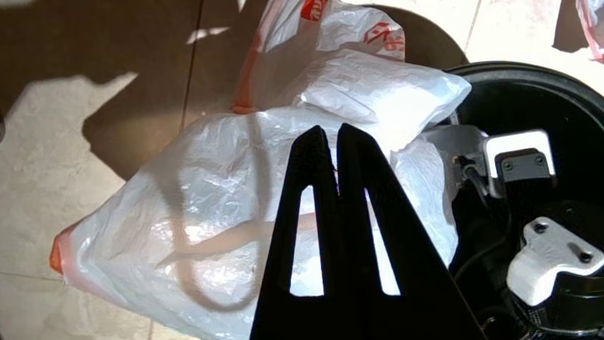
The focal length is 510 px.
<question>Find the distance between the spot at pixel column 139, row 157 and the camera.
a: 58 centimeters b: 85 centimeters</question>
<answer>a</answer>
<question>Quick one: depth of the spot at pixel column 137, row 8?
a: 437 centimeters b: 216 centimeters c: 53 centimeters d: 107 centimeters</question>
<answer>c</answer>
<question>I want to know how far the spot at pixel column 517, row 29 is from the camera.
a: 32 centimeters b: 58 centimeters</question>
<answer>b</answer>
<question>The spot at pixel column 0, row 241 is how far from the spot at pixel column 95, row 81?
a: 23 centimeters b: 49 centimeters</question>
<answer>a</answer>
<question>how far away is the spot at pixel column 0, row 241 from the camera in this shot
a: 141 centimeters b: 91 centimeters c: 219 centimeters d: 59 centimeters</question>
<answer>d</answer>
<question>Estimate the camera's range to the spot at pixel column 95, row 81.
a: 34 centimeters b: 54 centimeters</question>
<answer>b</answer>
